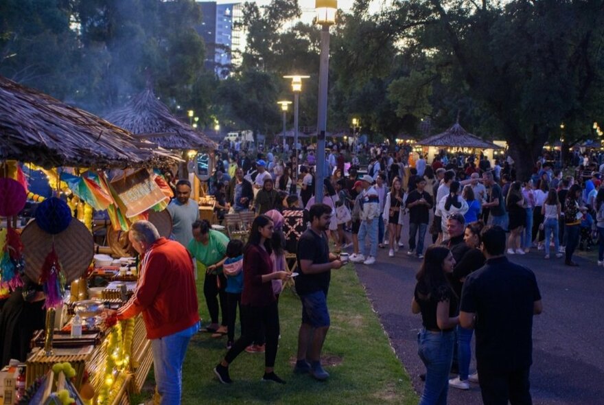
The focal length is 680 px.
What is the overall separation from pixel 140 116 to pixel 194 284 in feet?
34.3

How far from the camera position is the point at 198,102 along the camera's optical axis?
61.7 metres

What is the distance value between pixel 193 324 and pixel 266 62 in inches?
2673

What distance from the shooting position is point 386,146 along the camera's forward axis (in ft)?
197

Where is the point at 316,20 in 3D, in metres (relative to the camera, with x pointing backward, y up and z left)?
(-10.29, 2.74, -0.22)

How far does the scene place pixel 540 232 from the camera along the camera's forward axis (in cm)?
1717

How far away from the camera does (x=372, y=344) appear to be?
8.96 m

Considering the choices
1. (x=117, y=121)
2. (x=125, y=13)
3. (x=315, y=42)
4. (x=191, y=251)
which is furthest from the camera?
(x=315, y=42)

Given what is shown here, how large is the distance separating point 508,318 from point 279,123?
58185mm

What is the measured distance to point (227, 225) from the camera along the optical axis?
586 inches

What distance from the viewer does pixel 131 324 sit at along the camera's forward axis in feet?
22.3

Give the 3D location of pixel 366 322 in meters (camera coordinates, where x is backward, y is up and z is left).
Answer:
(-10.05, -1.76, -0.94)

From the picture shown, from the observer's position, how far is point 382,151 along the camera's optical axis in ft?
155

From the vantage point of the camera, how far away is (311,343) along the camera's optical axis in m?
7.64

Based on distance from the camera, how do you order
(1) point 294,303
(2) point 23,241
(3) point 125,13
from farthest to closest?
(3) point 125,13, (1) point 294,303, (2) point 23,241

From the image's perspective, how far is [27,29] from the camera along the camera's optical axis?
3369cm

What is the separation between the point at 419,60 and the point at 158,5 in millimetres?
26296

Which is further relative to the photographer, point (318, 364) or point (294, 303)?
point (294, 303)

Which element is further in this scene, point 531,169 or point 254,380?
point 531,169

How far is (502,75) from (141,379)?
24.2 meters

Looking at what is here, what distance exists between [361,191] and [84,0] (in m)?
31.2

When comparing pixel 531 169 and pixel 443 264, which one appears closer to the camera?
pixel 443 264

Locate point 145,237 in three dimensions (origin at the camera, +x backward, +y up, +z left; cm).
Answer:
(-568, -29, 130)
